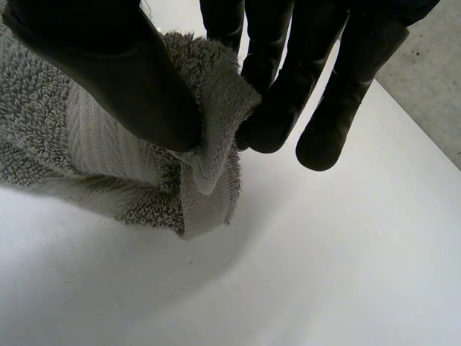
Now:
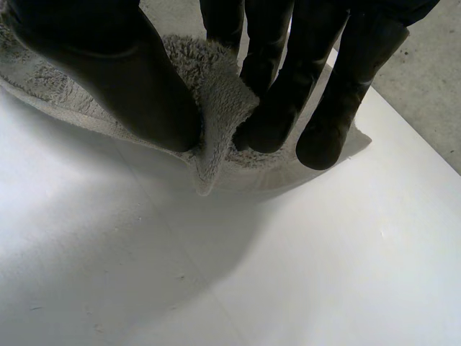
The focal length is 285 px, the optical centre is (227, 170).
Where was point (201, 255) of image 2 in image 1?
[207, 244]
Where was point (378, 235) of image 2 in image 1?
[375, 232]
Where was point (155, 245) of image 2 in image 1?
[167, 233]
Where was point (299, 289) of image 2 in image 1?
[295, 278]
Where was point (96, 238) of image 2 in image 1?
[117, 226]
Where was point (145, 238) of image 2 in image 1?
[158, 227]
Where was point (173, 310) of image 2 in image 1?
[182, 290]
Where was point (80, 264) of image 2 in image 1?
[103, 247]
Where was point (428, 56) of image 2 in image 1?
[439, 57]
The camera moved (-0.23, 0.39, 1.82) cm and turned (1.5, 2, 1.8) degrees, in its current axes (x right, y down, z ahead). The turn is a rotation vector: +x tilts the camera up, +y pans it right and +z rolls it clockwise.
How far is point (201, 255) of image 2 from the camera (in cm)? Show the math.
Match in image 1: (207, 244)
Lens distortion: small
With the camera's turn undone = (207, 244) rotated by (-1.5, -2, -1.8) degrees = (199, 253)
Shift in x = 199 - 201 = -2 px, too small to triangulate
Estimated depth ≈ 16.2 cm
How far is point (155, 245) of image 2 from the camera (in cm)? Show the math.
Match in image 1: (167, 233)
Lens distortion: small
With the camera's turn undone = (167, 233) rotated by (-1.5, -2, -1.8) degrees = (158, 243)
Shift in x = 158 - 155 = 3 px, too small to triangulate
Estimated depth ≈ 15.2 cm
